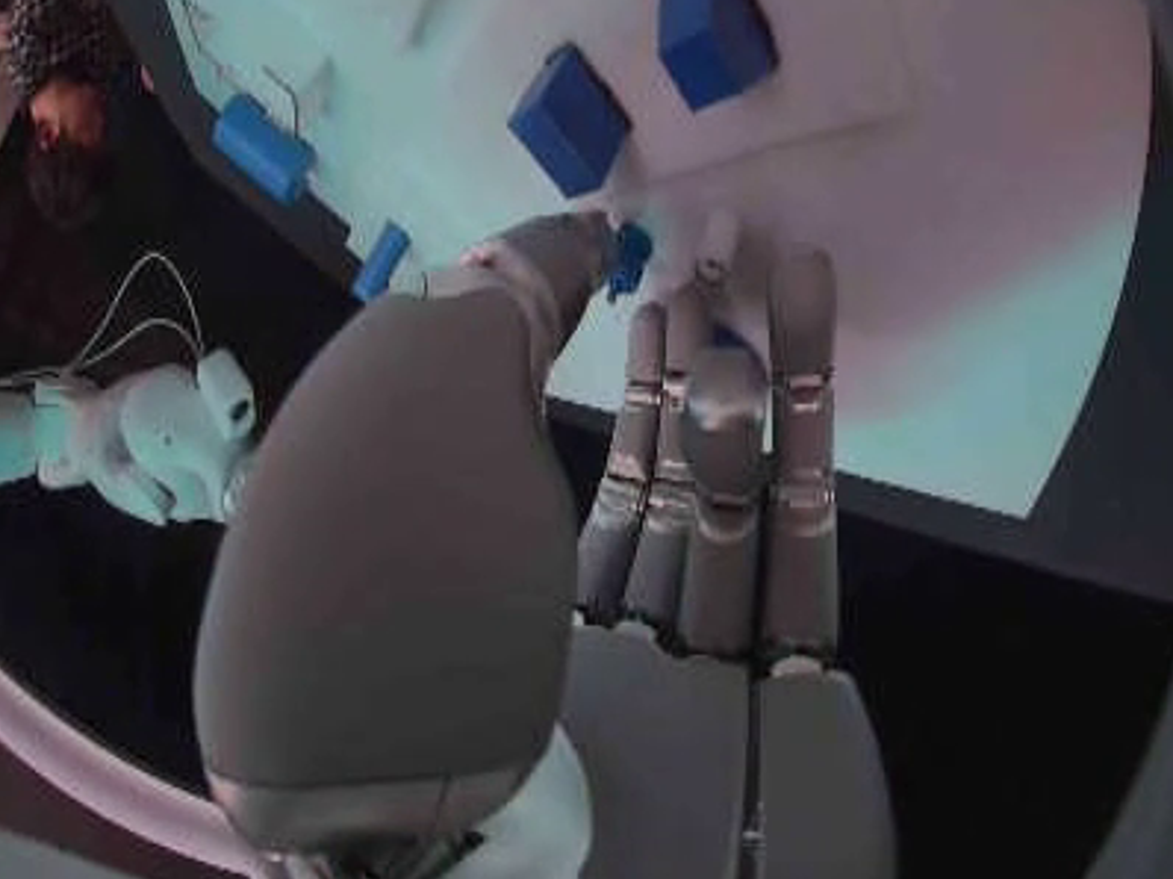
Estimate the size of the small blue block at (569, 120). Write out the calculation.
True size: about 2.0 cm
Edge pixels: (538, 81), (608, 168)
Size in pixels = sqrt((608 - 538)^2 + (168 - 81)^2) = 112 px
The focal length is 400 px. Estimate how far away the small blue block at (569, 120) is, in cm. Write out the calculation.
Depth = focal length * true size / size in pixels = 400 * 2.0 / 112 = 7.1 cm
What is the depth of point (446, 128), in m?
0.124
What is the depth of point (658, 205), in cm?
10.1
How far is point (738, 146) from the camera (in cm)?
7.0
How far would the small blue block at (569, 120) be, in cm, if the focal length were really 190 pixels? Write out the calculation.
Depth = focal length * true size / size in pixels = 190 * 2.0 / 112 = 3.4 cm
